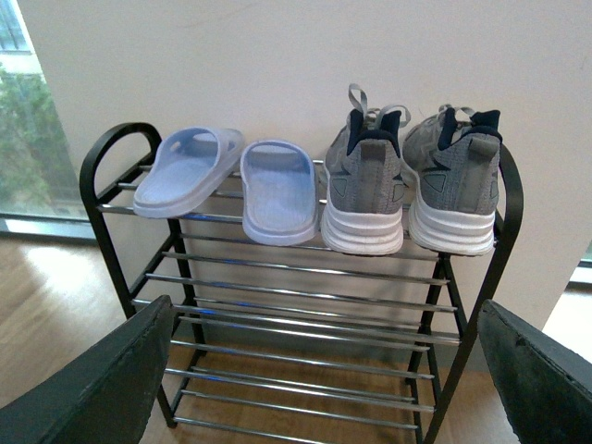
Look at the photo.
The forward offset of the grey sneaker at pixel 450,156 from the gripper's fingertips along the approach axis is 0.225 meters.
Horizontally, the grey sneaker at pixel 450,156 is offset from the gripper to the right.
